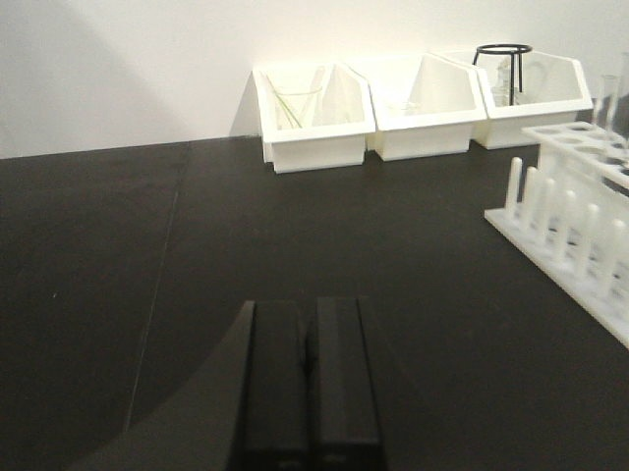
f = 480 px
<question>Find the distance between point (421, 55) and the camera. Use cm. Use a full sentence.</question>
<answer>In camera coordinates, point (421, 55) has a depth of 86.0 cm.</answer>
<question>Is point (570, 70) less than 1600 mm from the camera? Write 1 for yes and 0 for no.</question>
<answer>1</answer>
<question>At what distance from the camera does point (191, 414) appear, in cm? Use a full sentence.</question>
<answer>Point (191, 414) is at a depth of 7.2 cm.</answer>
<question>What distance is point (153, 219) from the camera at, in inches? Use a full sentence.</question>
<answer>In camera coordinates, point (153, 219) has a depth of 23.3 in.</answer>
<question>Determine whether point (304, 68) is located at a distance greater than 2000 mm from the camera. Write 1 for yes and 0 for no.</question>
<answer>0</answer>
